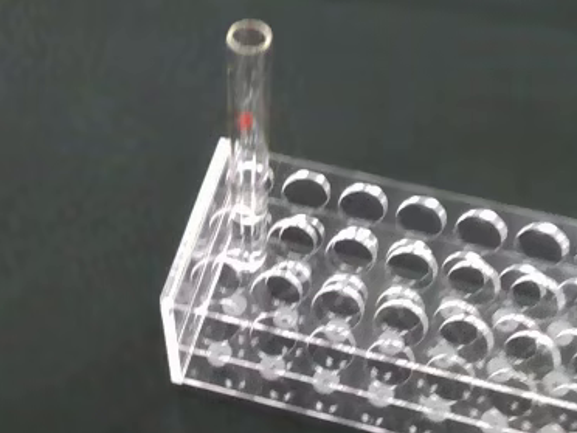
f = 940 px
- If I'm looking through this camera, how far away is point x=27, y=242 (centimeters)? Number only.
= 45.3
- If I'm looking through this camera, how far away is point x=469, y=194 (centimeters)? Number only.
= 48.1
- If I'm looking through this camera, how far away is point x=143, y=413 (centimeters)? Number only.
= 40.9
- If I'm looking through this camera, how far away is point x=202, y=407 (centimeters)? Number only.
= 41.2
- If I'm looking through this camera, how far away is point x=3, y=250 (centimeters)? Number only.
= 45.0
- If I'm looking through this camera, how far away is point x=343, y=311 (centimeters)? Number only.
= 43.7
